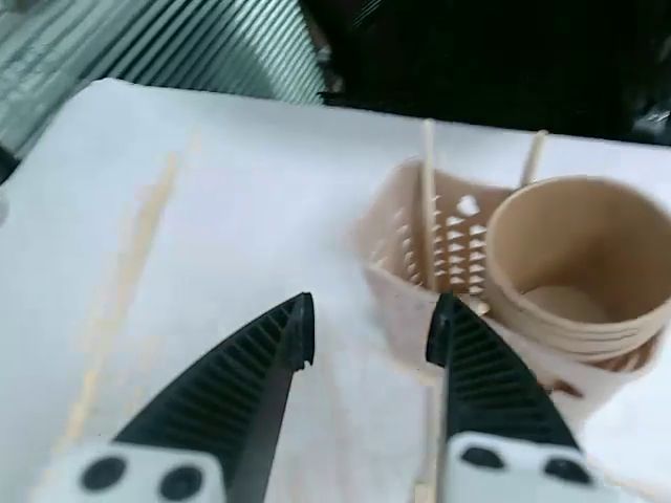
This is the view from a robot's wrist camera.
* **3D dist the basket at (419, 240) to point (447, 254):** 1 inch.
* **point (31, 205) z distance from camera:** 23 inches.
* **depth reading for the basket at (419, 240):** 12 inches.
